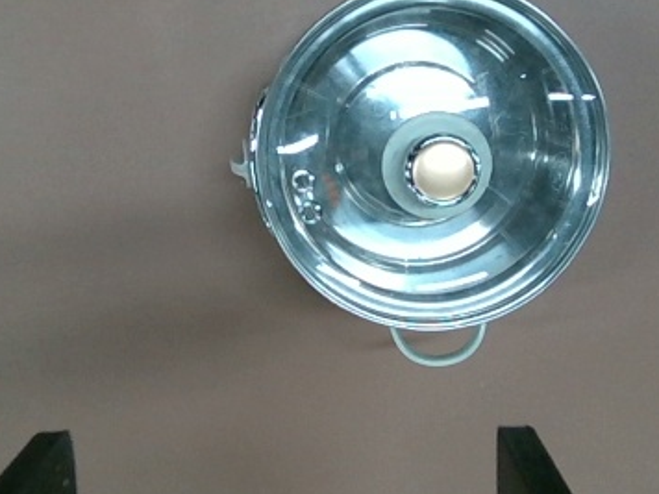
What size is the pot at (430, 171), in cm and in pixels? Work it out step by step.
Real size: about 24.4 cm
Edge pixels: (319, 290), (546, 16)
Size in the image = sqrt((546 - 319)^2 + (290 - 16)^2) = 356 px
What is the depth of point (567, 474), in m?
0.660
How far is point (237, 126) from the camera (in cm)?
61.5
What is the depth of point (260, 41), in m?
0.605
